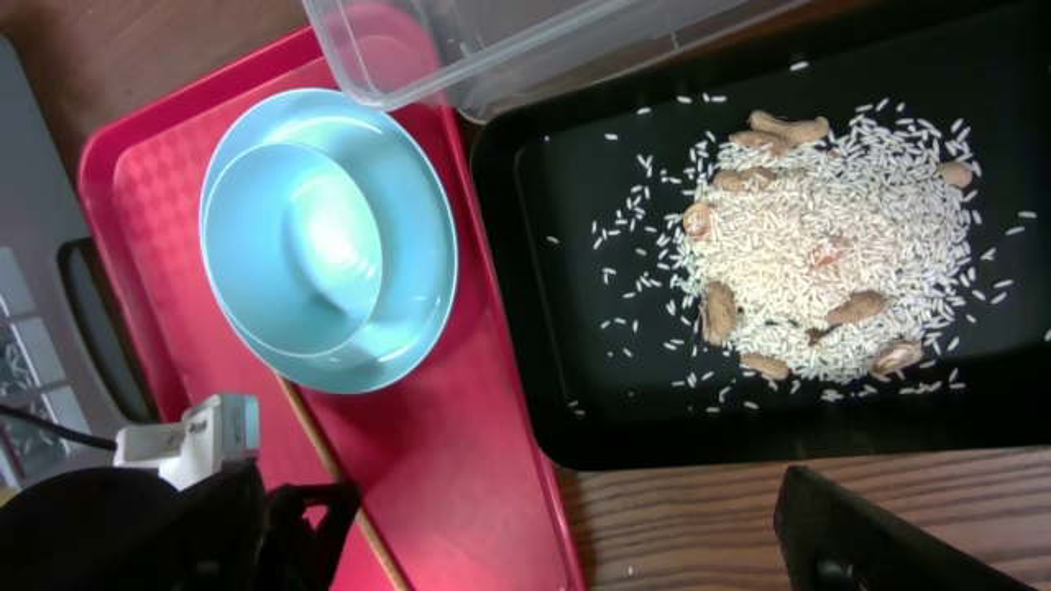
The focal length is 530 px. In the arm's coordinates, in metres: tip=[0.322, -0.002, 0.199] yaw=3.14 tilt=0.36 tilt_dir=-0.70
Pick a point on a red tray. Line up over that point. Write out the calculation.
Red tray: pixel (436, 448)
Spot straight below the gripper: (629, 287)
Error right in the image ≈ -0.121 m
Error up in the image ≈ -0.116 m
Image right, in the arm's axes = (cos(yaw), sin(yaw)) = (cos(3.14), sin(3.14)) = (-1.000, 0.002)
Image up, in the arm's axes = (-sin(yaw), cos(yaw)) = (-0.002, -1.000)
Move = error right × image right + error up × image up = -0.121 × (-1.000, 0.002) + (-0.116) × (-0.002, -1.000) = (0.121, 0.116) m
Goal = tip + move = (0.322, -0.002) + (0.121, 0.116) = (0.443, 0.114) m
Length of the move = √(0.121² + 0.116²) = 0.168 m
Already lined up (within 0.02 m)? 0.168 ≥ 0.02, so no
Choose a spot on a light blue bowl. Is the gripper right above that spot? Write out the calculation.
Light blue bowl: pixel (312, 117)
Spot straight below the gripper: (629, 287)
Error right in the image ≈ -0.187 m
Error up in the image ≈ 0.093 m
Image right, in the arm's axes = (cos(yaw), sin(yaw)) = (cos(3.14), sin(3.14)) = (-1.000, 0.002)
Image up, in the arm's axes = (-sin(yaw), cos(yaw)) = (-0.002, -1.000)
Move = error right × image right + error up × image up = -0.187 × (-1.000, 0.002) + 0.093 × (-0.002, -1.000) = (0.187, -0.093) m
Goal = tip + move = (0.322, -0.002) + (0.187, -0.093) = (0.509, -0.095) m
Length of the move = √(0.187² + (-0.093)²) = 0.209 m
Lined up (within 0.02 m)? 0.209 ≥ 0.02, so no
